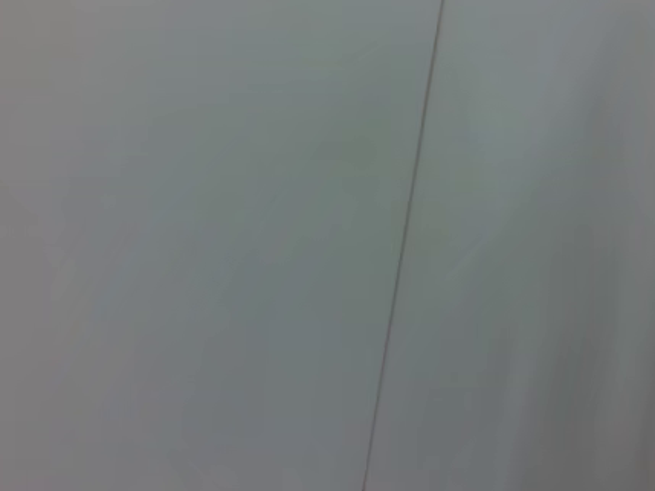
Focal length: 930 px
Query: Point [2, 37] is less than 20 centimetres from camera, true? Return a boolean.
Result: false
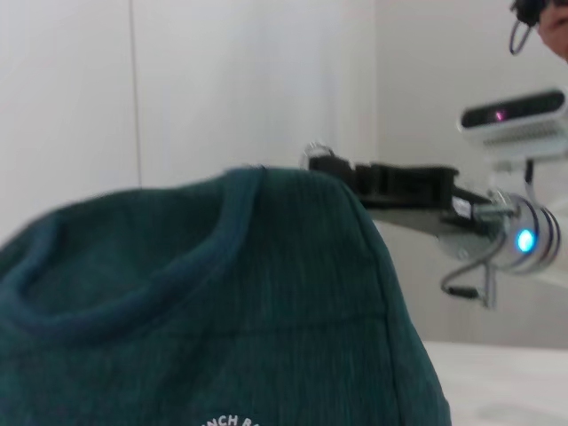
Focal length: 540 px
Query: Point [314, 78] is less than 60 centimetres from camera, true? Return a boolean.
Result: false
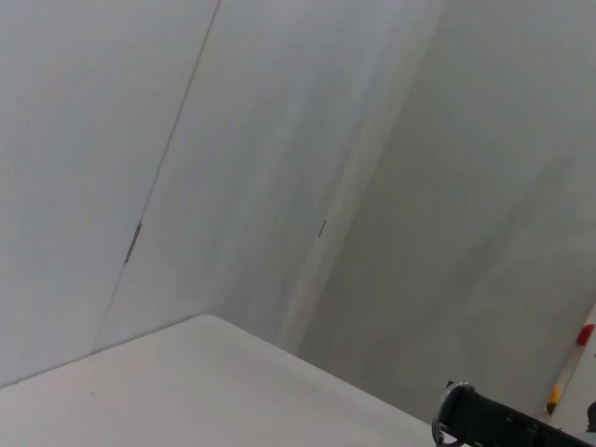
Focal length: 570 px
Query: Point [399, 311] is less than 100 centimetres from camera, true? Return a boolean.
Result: false
